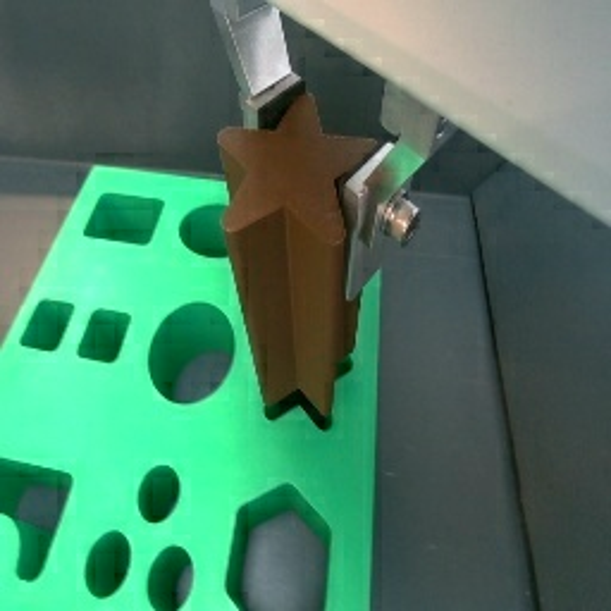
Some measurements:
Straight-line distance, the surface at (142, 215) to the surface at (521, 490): 30.6cm.
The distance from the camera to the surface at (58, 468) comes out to 19.7cm.
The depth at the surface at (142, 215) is 29.3cm.
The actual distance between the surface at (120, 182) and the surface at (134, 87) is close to 8.5cm.
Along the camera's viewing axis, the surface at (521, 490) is 23.3cm out.
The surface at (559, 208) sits 27.1cm from the camera.
